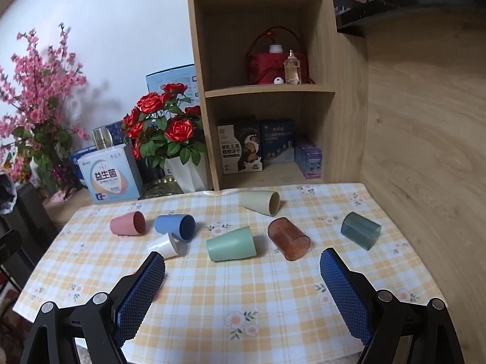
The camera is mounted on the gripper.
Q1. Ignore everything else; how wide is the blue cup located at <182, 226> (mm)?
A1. 56 mm

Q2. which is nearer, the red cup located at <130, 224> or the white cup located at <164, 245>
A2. the white cup

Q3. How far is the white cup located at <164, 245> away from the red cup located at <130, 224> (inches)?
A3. 6.3 in

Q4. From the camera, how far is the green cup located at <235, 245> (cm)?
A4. 45.3 cm

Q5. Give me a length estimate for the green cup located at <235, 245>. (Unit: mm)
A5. 103 mm

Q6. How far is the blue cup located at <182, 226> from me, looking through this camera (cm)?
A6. 54.5 cm

